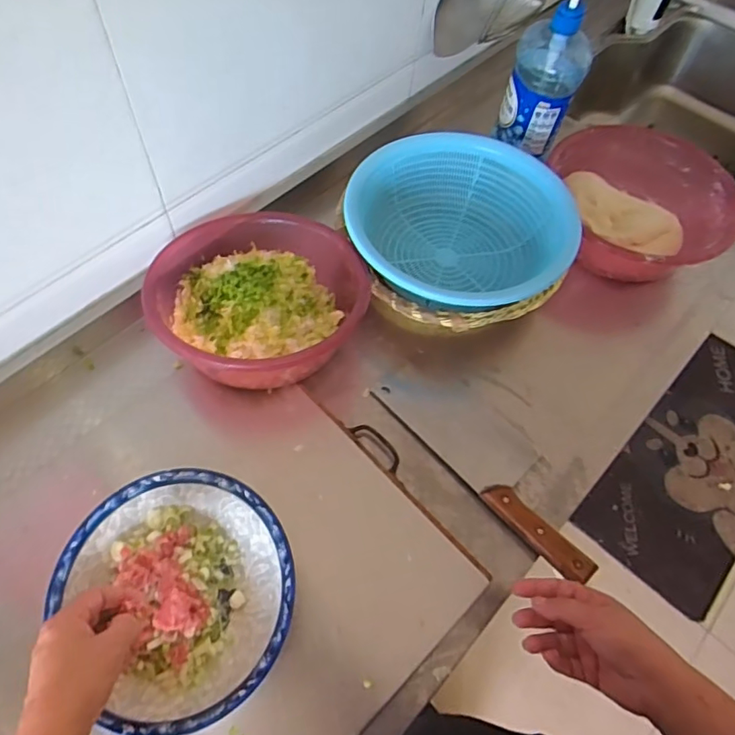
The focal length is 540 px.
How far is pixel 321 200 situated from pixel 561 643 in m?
0.626

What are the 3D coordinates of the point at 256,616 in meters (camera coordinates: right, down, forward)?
(-0.101, 0.222, 0.491)

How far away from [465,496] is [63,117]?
1.776 ft

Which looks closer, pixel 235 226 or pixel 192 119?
pixel 192 119

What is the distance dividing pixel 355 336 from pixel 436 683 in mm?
387

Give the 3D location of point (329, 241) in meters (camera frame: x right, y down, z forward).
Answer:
(-0.048, -0.159, 0.662)

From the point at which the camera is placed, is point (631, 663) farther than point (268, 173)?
No

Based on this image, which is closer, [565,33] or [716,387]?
[565,33]

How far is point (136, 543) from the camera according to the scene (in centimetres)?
49.3

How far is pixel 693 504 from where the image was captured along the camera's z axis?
142.2cm

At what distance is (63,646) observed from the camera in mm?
362

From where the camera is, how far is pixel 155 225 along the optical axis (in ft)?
2.045

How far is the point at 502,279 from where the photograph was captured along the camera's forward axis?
28.71 inches

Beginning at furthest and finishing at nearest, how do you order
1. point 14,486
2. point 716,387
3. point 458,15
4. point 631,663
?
point 716,387 > point 458,15 > point 14,486 > point 631,663

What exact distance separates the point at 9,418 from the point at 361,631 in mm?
448

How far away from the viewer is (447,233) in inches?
30.26

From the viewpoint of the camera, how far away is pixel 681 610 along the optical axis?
1277 millimetres

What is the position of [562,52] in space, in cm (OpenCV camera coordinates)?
(25.8, -42.1, 71.4)

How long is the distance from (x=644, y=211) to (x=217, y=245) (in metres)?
0.590

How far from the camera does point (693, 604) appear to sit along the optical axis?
1297 millimetres

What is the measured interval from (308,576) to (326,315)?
0.297m

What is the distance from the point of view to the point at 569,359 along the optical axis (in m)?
0.711

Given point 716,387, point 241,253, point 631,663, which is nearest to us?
point 631,663
